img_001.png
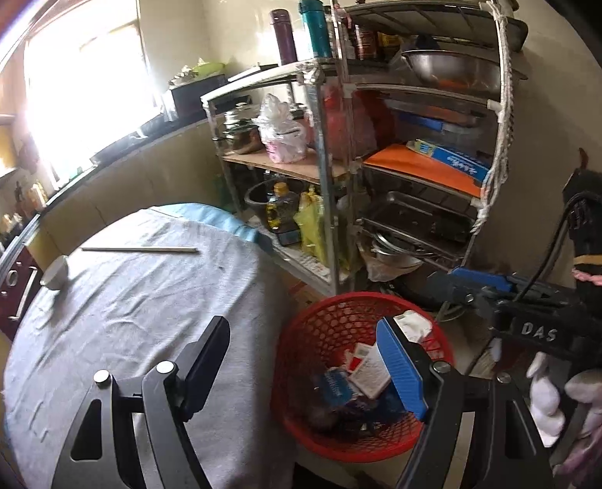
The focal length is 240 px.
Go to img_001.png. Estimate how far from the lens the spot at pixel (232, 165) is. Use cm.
110.6 centimetres
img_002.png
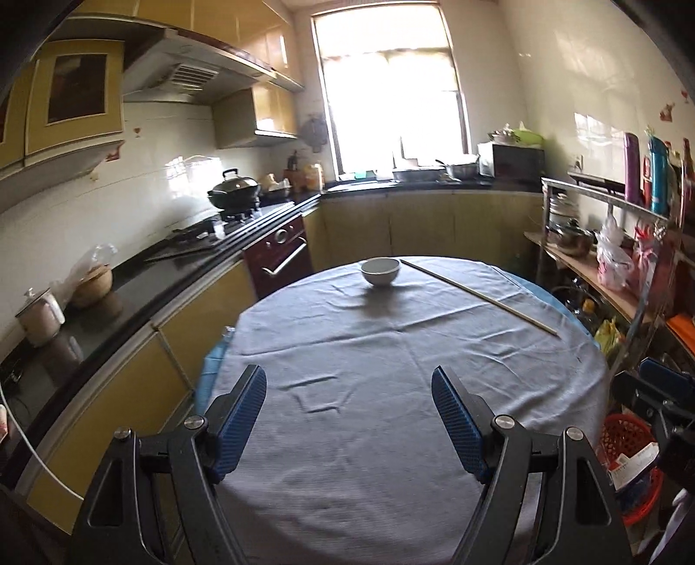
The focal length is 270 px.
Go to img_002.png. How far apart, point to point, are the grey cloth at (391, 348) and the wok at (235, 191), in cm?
109.7 centimetres
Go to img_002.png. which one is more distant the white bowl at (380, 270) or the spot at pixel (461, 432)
The white bowl at (380, 270)
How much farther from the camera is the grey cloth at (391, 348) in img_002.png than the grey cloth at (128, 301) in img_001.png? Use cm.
18.7 centimetres
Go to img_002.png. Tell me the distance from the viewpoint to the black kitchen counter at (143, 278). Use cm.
66.3 centimetres
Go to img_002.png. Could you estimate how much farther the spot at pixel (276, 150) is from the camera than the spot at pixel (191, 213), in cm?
77.6 centimetres
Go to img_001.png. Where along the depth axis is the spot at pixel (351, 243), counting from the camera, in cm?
69.3 centimetres
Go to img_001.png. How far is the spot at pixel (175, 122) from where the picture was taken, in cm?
138.8 centimetres
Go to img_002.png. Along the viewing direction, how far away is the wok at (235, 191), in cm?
115.8 centimetres
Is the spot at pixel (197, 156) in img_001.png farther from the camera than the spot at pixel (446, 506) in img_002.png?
Yes
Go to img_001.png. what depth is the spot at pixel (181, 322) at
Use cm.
28.3 centimetres
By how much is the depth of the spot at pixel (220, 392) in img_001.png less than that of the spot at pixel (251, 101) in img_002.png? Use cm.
101.3 centimetres
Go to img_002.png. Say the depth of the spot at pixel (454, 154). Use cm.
191.2 centimetres
